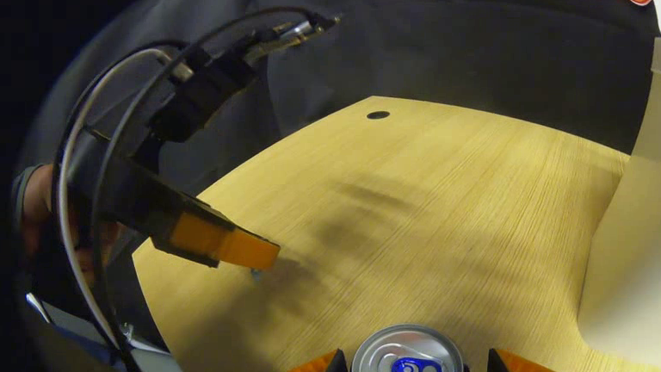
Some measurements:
- Please tell me the depth of the spot at (386, 54) as seen from the camera.
- Approximately 60 centimetres.
- depth check: the spot at (341, 100) beyond the spot at (319, 257)? (Y/N)
- Y.
- Can you tell how far the spot at (400, 121) is from the camera?
- It's 52 centimetres away.
- Which is farther from the spot the photo was taken from, the spot at (581, 63) or the spot at (351, 308)?
- The spot at (581, 63), it's more distant.
- how far away is the spot at (375, 306) from the camera in this shot
- That's 22 centimetres.
- Could you tell me how far apart the spot at (581, 63) and the spot at (351, 308) really are?
- Best guess: 54 centimetres.
